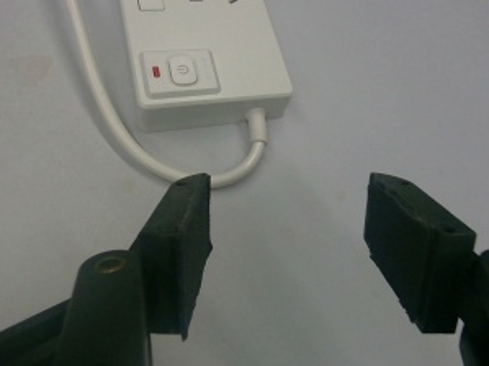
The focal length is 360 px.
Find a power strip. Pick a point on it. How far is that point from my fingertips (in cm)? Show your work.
Where the fingertips would meet: pixel (284, 200), depth ≈ 11.2 cm
Power strip: pixel (210, 72), depth ≈ 19.0 cm
Forward = object depth − fingertip depth = 19.0 − 11.2 = 7.8 cm
Right of the fingertips ≈ -3.3 cm
Down from the fingertips ≈ -6.3 cm
Straight-line distance = √(forward² + right² + down²) = √(7.8² + (-3.3)² + (-6.3)²) = 10.6 cm
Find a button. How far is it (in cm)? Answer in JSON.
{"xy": [183, 69], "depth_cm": 18.6}
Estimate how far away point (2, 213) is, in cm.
16.4
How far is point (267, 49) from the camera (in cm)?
20.8
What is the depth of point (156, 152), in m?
0.194
